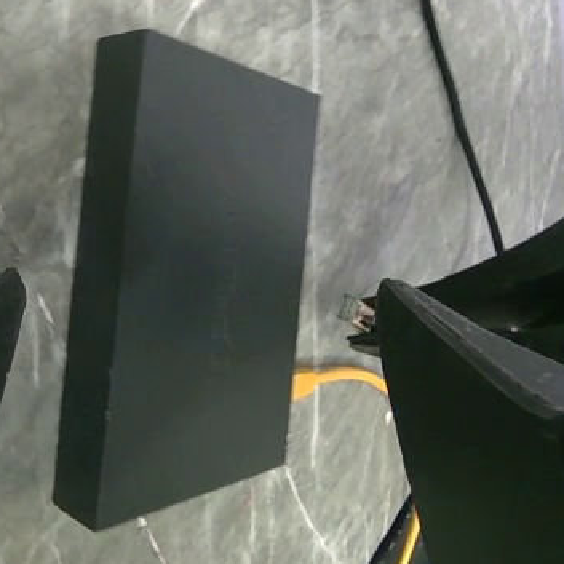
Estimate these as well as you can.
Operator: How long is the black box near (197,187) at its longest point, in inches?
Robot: 6 inches.
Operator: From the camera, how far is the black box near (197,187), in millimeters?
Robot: 215 millimeters.
